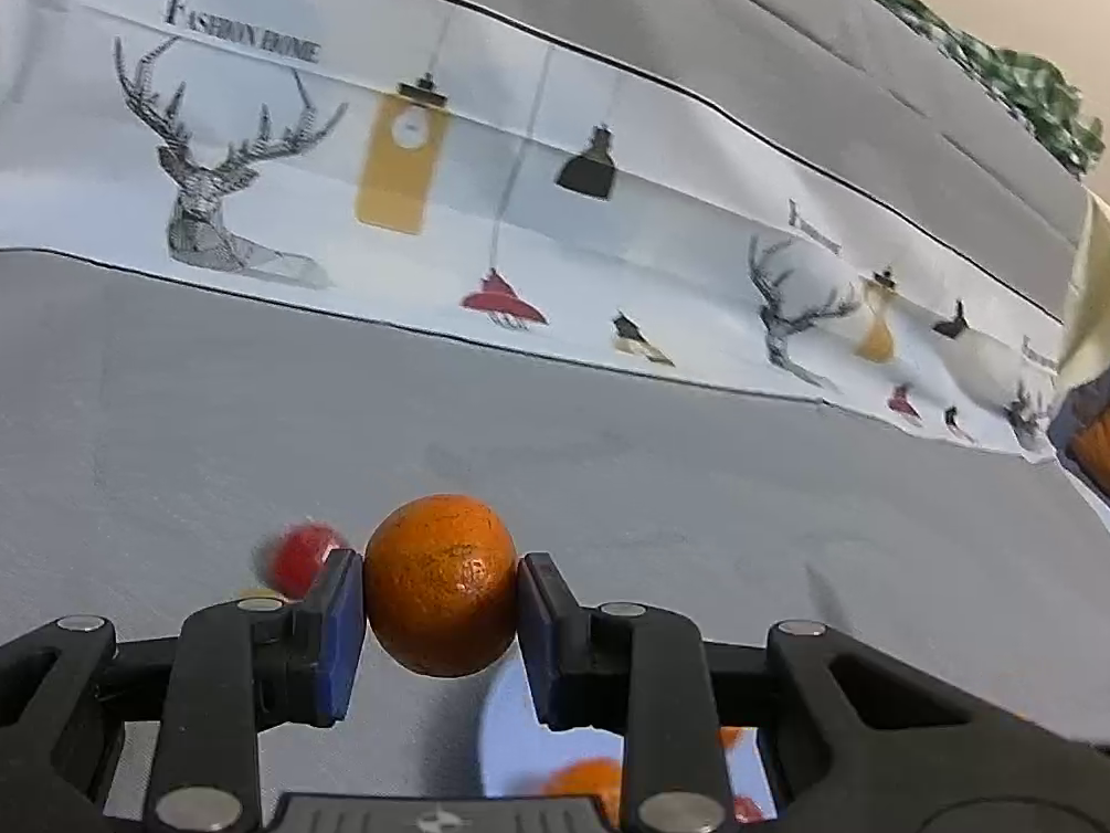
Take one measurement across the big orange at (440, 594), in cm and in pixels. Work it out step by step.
Actual size: about 3.4 cm
Edge pixels: (440, 494), (440, 675)
Size in pixels = 675 - 494 = 181 px
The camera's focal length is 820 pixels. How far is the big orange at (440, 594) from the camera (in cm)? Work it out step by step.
Depth = focal length * actual size / size in pixels = 820 * 3.4 / 181 = 15.4 cm
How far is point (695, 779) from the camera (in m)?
0.064
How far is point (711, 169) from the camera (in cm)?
74.5
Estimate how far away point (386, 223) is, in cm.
66.5
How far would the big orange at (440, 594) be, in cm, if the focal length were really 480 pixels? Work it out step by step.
Depth = focal length * actual size / size in pixels = 480 * 3.4 / 181 = 9.0 cm
